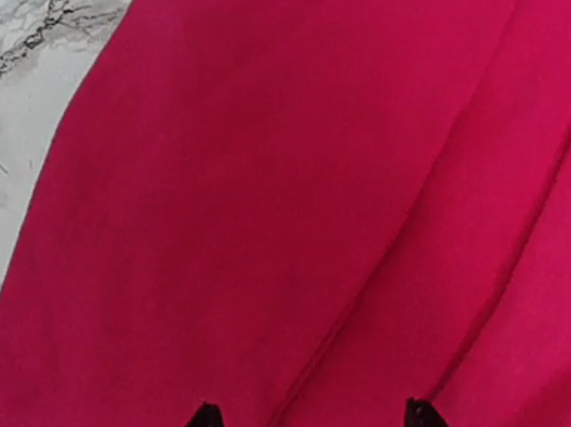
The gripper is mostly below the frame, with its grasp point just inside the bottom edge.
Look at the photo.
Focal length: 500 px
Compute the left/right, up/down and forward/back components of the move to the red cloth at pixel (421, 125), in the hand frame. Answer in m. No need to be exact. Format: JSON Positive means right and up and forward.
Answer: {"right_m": 0.03, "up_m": 0.04, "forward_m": 0.06}
